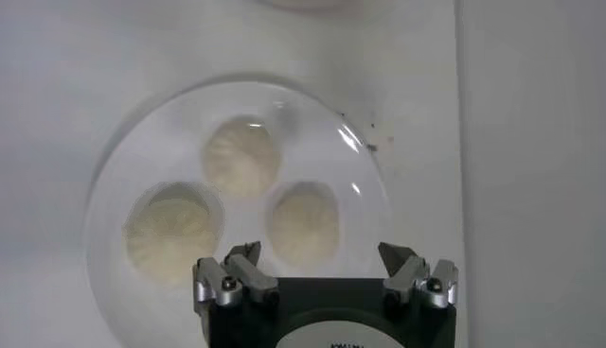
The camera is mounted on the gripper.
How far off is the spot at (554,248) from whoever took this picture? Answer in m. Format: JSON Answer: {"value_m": 0.348}
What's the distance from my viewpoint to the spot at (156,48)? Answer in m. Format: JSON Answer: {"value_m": 0.331}
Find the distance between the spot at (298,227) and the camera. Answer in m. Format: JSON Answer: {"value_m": 0.365}
